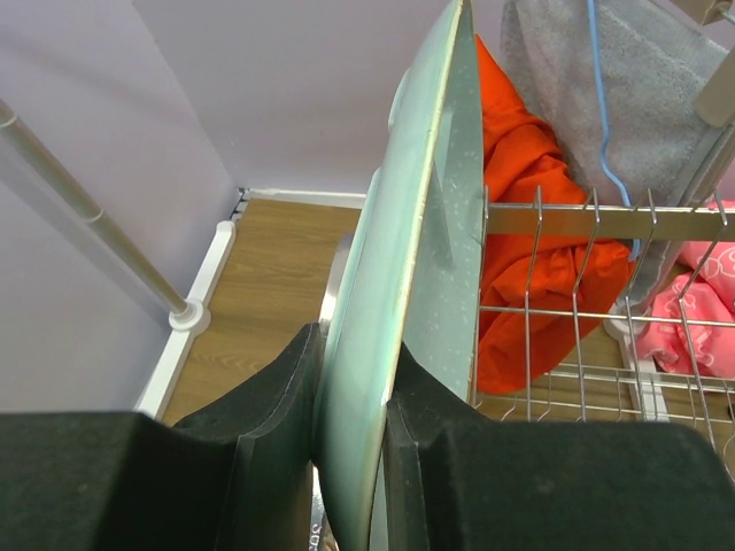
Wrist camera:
[request] If the robot moves its gripper to the right, does the gripper move away from the grey cloth at [664, 152]?
[reply] nope
[request] Comparing the gripper with the red cloth at [524, 161], is the gripper the one farther to the right?
[reply] nope
